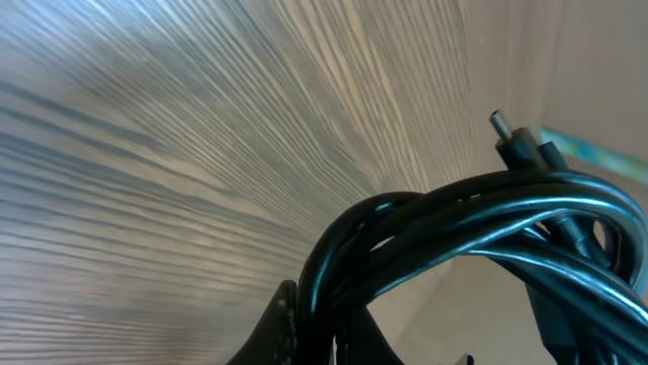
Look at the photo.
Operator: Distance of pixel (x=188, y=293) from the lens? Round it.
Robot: 26 centimeters
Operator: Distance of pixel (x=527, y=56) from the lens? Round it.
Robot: 52 centimeters
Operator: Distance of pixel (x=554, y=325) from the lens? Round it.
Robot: 10 centimeters
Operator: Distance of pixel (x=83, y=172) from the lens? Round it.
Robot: 17 centimeters
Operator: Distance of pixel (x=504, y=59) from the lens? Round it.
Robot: 47 centimeters
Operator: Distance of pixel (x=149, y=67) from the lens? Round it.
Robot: 17 centimeters
